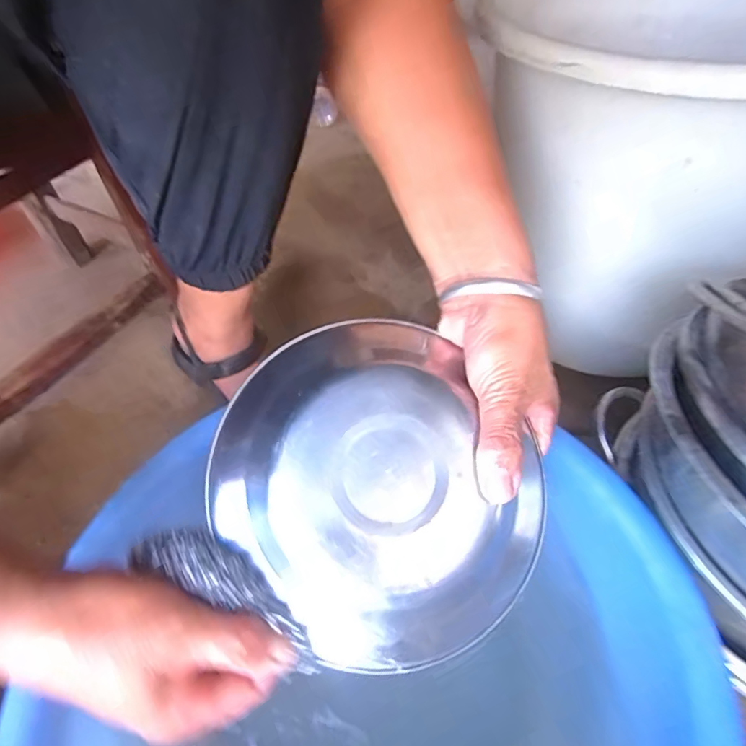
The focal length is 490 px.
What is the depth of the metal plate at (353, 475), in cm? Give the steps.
Edges: (266, 358), (495, 628)
Actual size ≈ 19.5 cm
Size in the image = √((495 - 266)² + (628 - 358)²) = 354 px
Distance from the camera = focal length × actual size / size in the image = 490 × 19.5 / 354 = 27.0 cm
